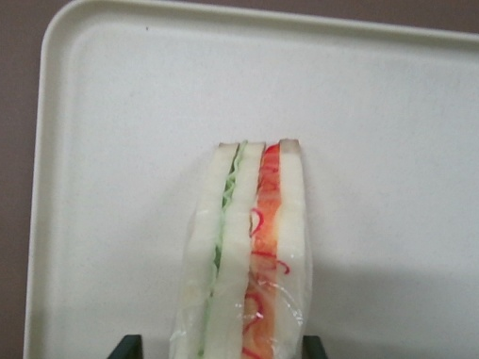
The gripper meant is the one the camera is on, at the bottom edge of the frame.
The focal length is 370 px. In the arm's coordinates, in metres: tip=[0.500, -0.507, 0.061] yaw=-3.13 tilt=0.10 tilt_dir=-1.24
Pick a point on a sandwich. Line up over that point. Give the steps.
Sandwich: pixel (244, 282)
Where the gripper would land: (224, 348)
Offset right in the image ~ 0.010 m
Offset up in the image ~ 0.035 m
Image right, in the arm's axes = (cos(yaw), sin(yaw)) = (cos(-3.13), sin(-3.13)) = (-1.000, -0.012)
Image up, in the arm's axes = (-sin(yaw), cos(yaw)) = (0.012, -1.000)
Move = offset right * image right + offset up * image up = 0.010 * (-1.000, -0.012) + 0.035 * (0.012, -1.000) = (-0.010, -0.035) m
Goal = tip + move = (0.500, -0.507) + (-0.010, -0.035) = (0.490, -0.542) m
Distance to move = sqrt((-0.010)**2 + (-0.035)**2) = 0.036 m
Already lined up (within 0.02 m)? 0.036 >= 0.02, so no
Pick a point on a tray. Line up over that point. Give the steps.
Tray: pixel (420, 189)
Where the gripper would land: (224, 348)
Offset right in the image ~ 0.109 m
Offset up in the image ~ 0.071 m
Image right, in the arm's axes = (cos(yaw), sin(yaw)) = (cos(-3.13), sin(-3.13)) = (-1.000, -0.012)
Image up, in the arm's axes = (-sin(yaw), cos(yaw)) = (0.012, -1.000)
Move = offset right * image right + offset up * image up = 0.109 * (-1.000, -0.012) + 0.071 * (0.012, -1.000) = (-0.108, -0.072) m
Goal = tip + move = (0.500, -0.507) + (-0.108, -0.072) = (0.392, -0.579) m
Distance to move = sqrt((-0.108)**2 + (-0.072)**2) = 0.130 m
Already lined up (within 0.02 m)? 0.130 >= 0.02, so no
